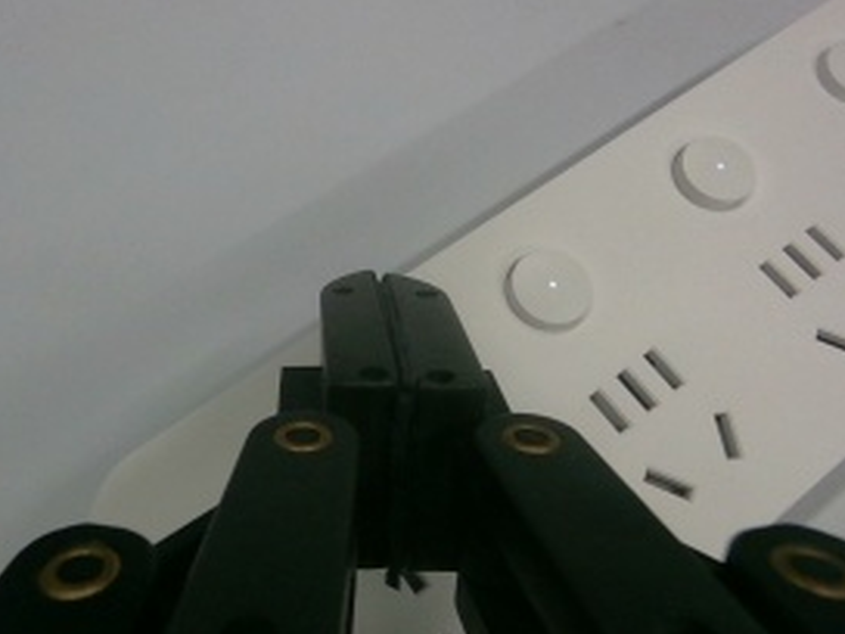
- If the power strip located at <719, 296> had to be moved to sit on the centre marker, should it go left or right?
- left
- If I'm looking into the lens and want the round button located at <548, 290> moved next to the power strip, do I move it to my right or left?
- left
